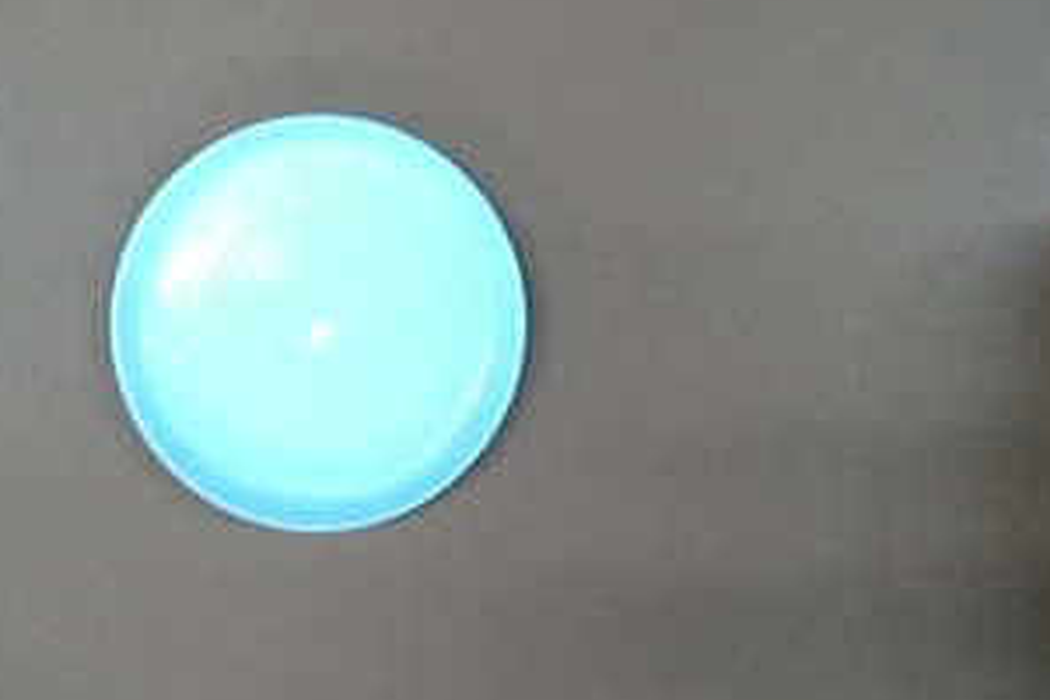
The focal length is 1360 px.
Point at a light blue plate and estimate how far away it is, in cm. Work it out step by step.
Pixel: (316, 299)
Endpoints: (113, 323), (526, 323)
Apparent size = 526 - 113 = 413 px
Actual size ≈ 18.6 cm
Distance from the camera = focal length · actual size / apparent size = 1360 · 18.6 / 413 = 61.2 cm
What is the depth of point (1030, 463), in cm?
61.3
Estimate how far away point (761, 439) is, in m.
0.617
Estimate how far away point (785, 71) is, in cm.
61.8
